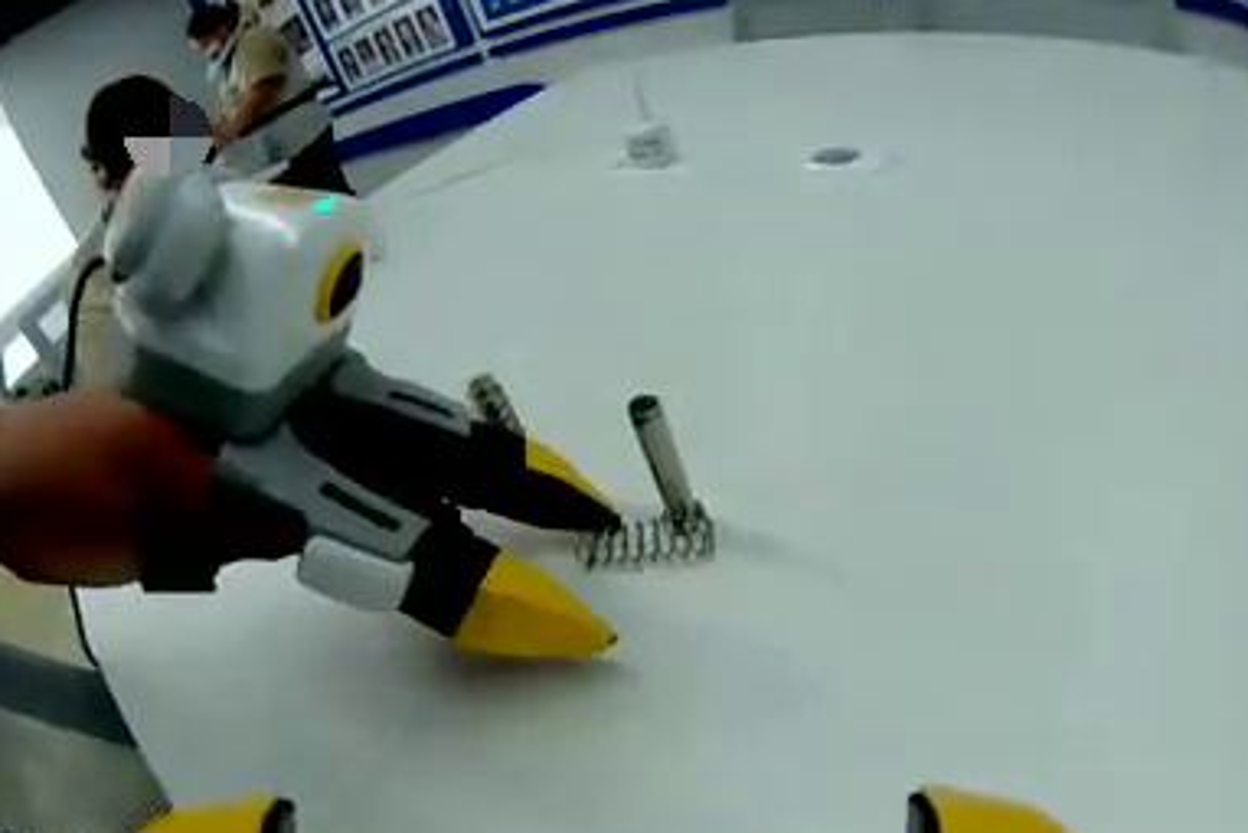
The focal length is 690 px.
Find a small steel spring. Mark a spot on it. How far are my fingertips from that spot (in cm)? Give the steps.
Where the fingertips would meet: pixel (623, 797), depth ≈ 12.5 cm
Small steel spring: pixel (674, 537), depth ≈ 25.8 cm
Forward = object depth - fingertip depth = 25.8 - 12.5 = 13.3 cm
Right of the fingertips ≈ 2.3 cm
Down from the fingertips ≈ -4.1 cm
Distance = √(forward² + right² + down²) = √(13.3² + 2.3² + (-4.1)²) = 14.1 cm
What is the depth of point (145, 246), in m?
0.138
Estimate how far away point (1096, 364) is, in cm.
24.5
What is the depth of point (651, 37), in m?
2.167
